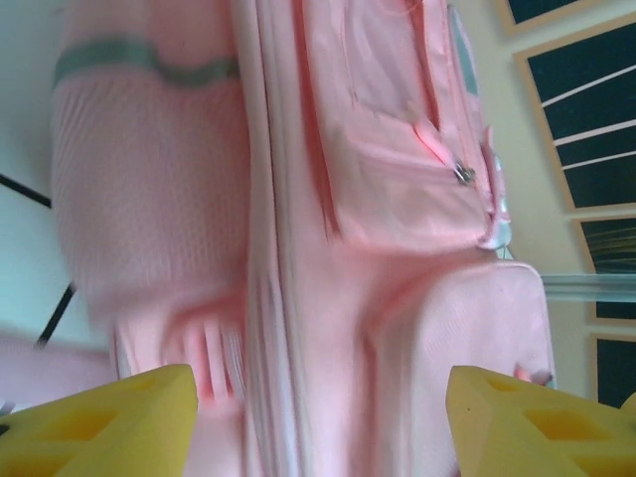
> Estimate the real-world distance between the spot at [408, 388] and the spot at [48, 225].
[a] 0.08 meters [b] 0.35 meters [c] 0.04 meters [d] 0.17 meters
d
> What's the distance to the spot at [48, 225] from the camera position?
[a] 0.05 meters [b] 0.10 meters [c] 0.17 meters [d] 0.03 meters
c
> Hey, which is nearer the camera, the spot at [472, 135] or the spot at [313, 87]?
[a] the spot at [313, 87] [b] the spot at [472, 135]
a
